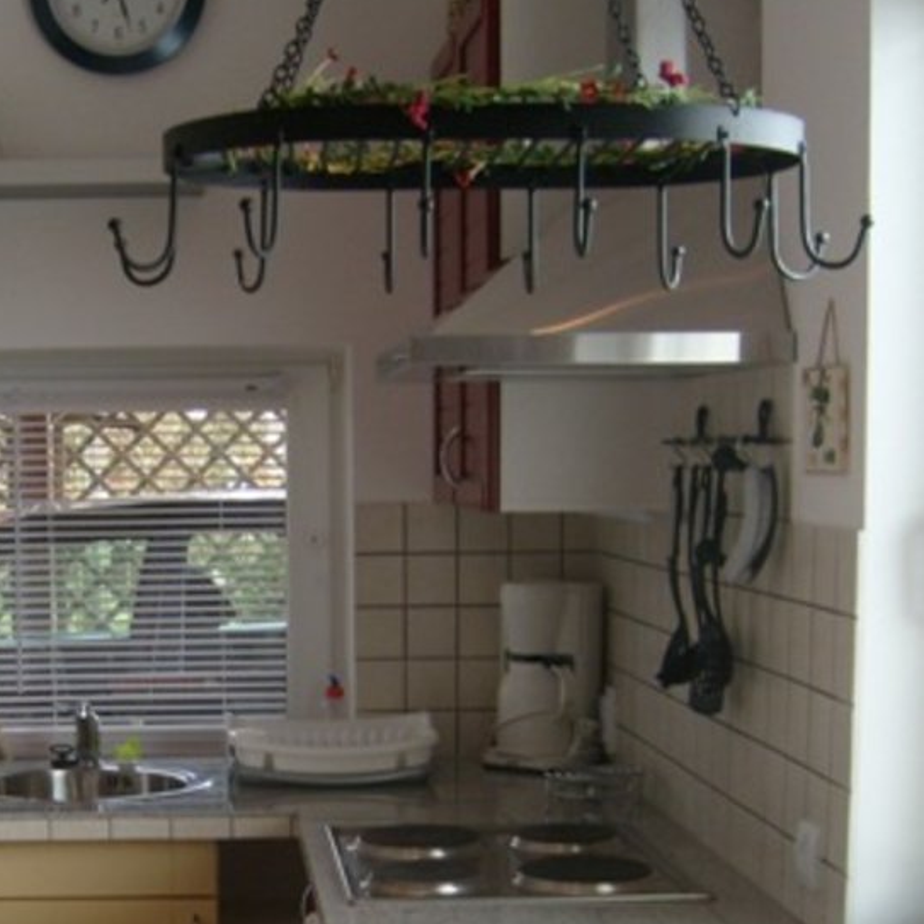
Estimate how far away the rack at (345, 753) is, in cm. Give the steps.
Edge pixels: (227, 751), (438, 743)
True size ≈ 40.5 cm
Size in pixels = √((438 - 227)² + (751 - 743)²) = 211 px
Focal length ≈ 2070 px
Distance from the camera = focal length × true size / size in pixels = 2070 × 40.5 / 211 = 397.3 cm
